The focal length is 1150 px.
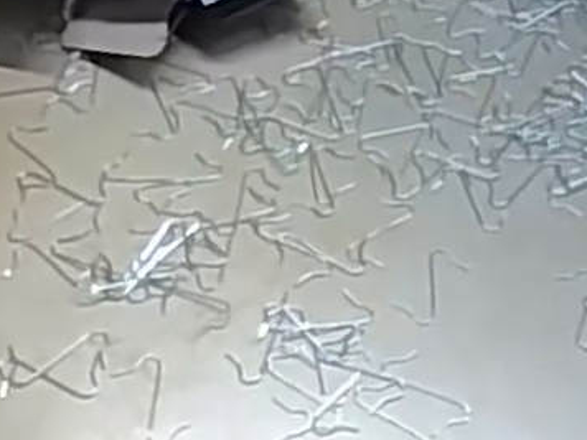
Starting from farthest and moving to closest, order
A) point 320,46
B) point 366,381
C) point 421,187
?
point 320,46
point 421,187
point 366,381

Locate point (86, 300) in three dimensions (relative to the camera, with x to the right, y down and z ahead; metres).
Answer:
(-0.075, 0.030, 0.430)

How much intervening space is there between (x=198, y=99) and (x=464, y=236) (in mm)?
129

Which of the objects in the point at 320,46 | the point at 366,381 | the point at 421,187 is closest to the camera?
the point at 366,381

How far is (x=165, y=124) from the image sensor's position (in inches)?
19.12

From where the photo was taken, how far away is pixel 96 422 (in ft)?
1.308

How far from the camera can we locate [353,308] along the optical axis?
427mm

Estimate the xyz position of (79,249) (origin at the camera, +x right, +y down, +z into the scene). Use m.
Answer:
(-0.080, 0.011, 0.446)

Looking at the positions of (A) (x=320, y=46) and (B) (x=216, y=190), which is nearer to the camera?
(B) (x=216, y=190)

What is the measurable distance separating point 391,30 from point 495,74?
0.053 metres

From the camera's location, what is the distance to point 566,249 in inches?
17.54

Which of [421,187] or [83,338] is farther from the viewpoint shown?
[421,187]

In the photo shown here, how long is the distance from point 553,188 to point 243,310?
13.7 centimetres

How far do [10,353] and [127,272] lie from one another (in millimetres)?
51

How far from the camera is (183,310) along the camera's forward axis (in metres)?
0.426

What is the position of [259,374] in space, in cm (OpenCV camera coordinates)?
(-1.2, 5.5, 41.0)

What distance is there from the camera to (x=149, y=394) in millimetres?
405

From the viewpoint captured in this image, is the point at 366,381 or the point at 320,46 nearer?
the point at 366,381

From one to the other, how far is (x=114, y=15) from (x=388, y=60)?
0.121 meters

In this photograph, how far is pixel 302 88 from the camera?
49.8cm

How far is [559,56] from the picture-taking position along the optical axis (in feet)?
1.673

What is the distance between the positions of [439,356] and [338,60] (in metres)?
0.156

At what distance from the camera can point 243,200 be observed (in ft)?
1.509
